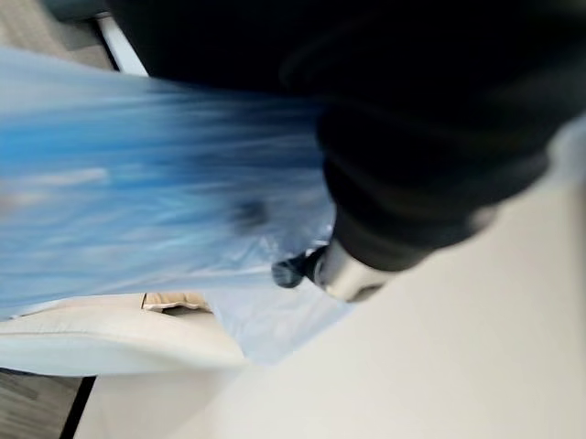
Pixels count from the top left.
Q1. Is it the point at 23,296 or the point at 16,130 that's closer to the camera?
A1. The point at 16,130

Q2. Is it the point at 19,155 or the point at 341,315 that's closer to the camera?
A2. The point at 19,155

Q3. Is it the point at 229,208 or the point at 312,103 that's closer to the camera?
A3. The point at 312,103

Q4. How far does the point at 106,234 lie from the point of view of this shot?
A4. Approximately 13.6 centimeters

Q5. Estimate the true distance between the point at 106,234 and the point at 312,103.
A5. Approximately 11.9 centimeters

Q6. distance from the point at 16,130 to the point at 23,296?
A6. Approximately 8.9 centimeters

